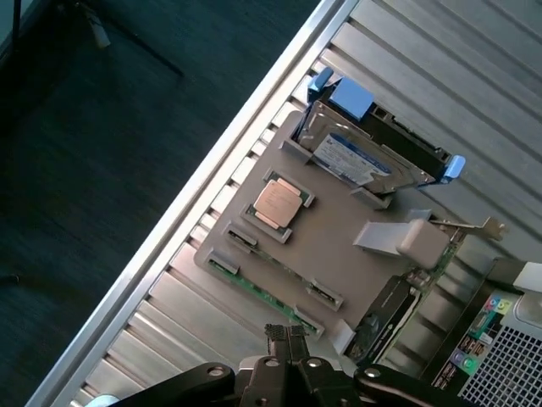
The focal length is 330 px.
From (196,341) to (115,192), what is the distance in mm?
991

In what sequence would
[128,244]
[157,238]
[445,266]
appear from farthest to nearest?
[128,244] → [157,238] → [445,266]

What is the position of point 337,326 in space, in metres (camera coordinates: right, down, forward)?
(0.074, 0.132, 0.368)

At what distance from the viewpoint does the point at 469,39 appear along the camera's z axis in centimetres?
40.2

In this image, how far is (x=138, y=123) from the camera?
123.5 cm

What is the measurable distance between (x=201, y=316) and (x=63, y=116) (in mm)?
1192

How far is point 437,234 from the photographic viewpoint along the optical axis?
240 mm

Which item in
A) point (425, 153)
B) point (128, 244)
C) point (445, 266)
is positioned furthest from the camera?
point (128, 244)

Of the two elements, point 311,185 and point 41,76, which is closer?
point 311,185

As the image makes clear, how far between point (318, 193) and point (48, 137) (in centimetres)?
124.0

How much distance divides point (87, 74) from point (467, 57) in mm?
1292

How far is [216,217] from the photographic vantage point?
1.265 feet

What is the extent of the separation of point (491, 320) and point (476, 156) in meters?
0.187

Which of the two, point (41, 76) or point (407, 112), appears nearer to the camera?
point (407, 112)

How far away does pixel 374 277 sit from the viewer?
374 mm

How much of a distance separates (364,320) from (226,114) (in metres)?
1.050

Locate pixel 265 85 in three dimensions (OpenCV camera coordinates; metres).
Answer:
(-0.006, -0.143, 0.390)

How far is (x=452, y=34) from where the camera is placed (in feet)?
1.317

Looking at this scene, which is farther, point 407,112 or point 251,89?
point 251,89

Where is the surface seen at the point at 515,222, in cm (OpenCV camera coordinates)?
(29.1, 1.8, 39.2)

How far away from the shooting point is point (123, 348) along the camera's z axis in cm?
37.1

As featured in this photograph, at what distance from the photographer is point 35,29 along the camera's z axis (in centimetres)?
124.9

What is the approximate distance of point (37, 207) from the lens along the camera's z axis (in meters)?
1.205
